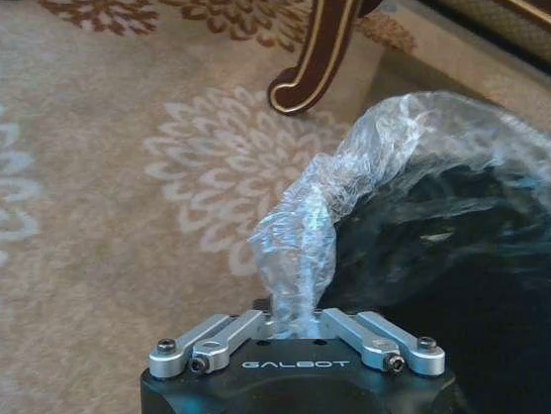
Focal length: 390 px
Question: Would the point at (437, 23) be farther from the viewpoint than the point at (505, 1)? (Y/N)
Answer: Y

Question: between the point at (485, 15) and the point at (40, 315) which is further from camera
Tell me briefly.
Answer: Looks like the point at (485, 15).

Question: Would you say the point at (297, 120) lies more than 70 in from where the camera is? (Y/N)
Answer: N

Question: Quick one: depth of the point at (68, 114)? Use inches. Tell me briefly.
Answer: Roughly 21.3 in.

